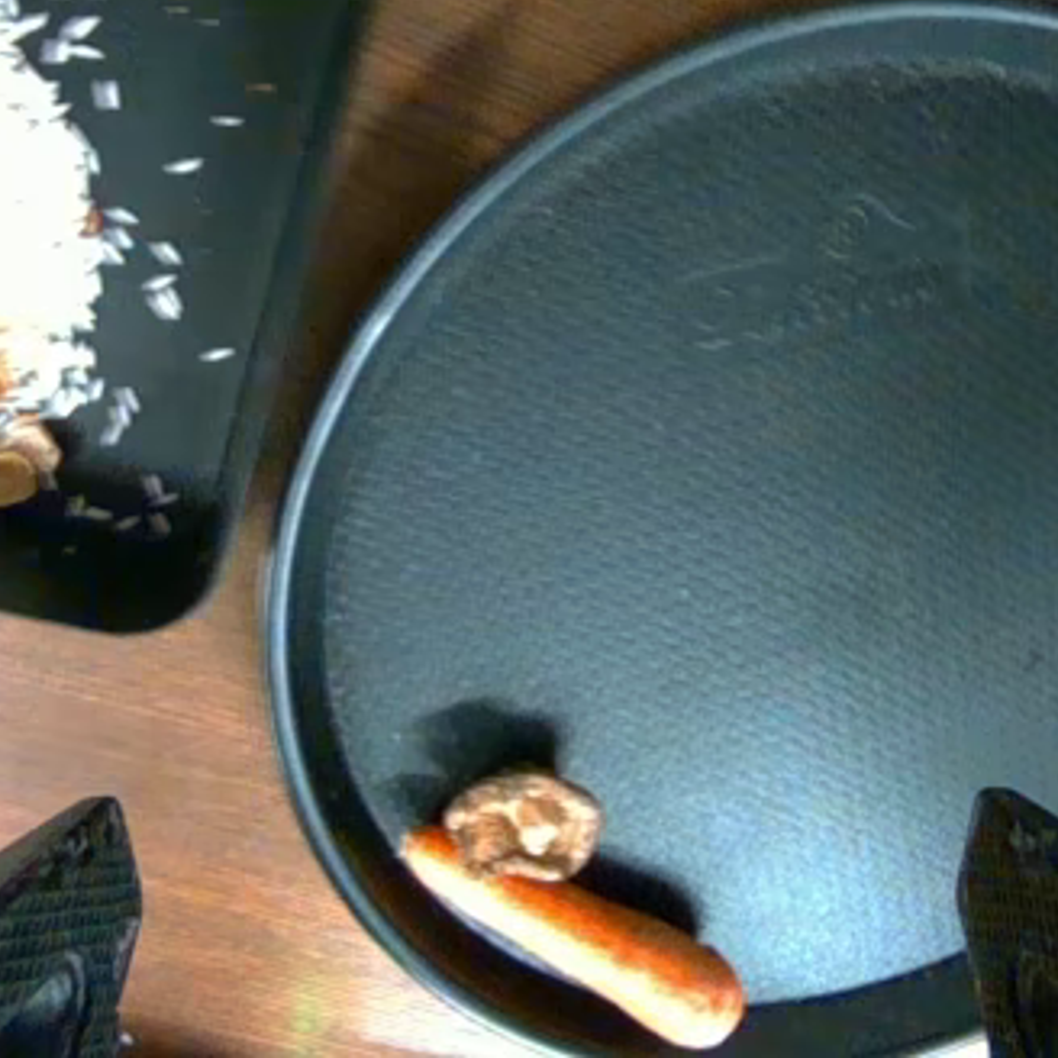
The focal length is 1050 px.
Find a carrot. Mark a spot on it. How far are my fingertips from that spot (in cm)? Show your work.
Where the fingertips would meet: at (546, 850), depth ≈ 9.5 cm
Carrot: at (601, 943), depth ≈ 33.4 cm
Forward = object depth - fingertip depth = 33.4 - 9.5 = 23.9 cm
Right of the fingertips ≈ 1.5 cm
Down from the fingertips ≈ 11.5 cm
Total distance = √(forward² + right² + down²) = √(23.9² + 1.5² + 11.5²) = 26.6 cm
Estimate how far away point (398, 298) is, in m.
0.264
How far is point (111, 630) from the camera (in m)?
0.257
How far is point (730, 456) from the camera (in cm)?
31.1
